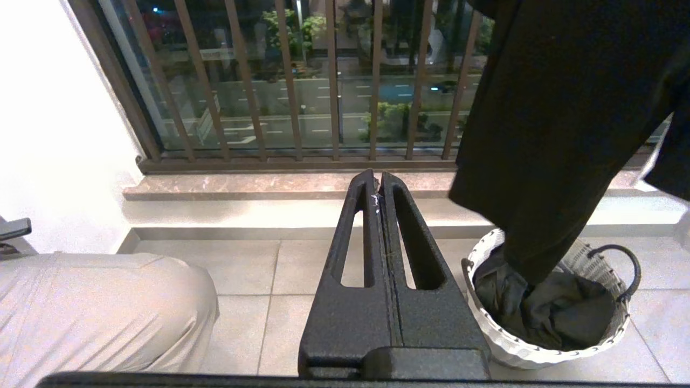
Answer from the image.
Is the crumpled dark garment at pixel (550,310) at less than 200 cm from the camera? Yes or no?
Yes

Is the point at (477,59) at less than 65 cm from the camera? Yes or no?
No

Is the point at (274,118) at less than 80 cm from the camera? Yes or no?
No

